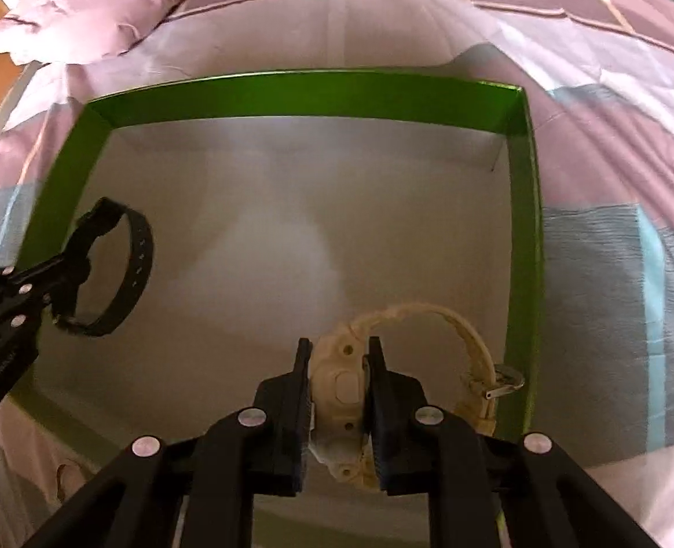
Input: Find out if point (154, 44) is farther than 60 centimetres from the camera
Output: No.
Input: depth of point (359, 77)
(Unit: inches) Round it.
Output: 6 inches.
